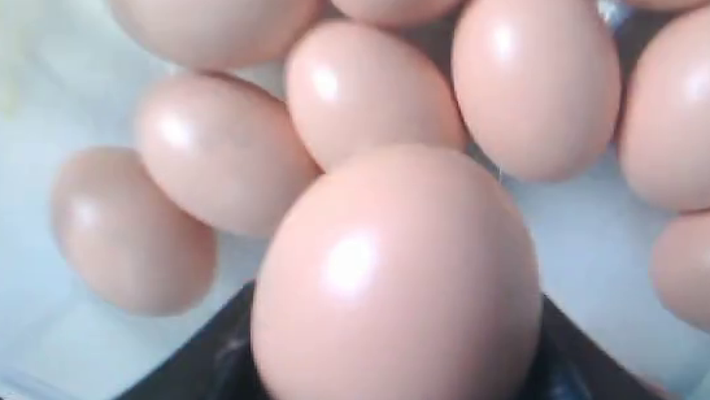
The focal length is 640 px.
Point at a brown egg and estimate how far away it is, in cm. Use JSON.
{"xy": [396, 321], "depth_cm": 8.3}
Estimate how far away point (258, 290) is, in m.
0.10
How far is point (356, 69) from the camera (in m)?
0.15
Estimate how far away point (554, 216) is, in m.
0.21
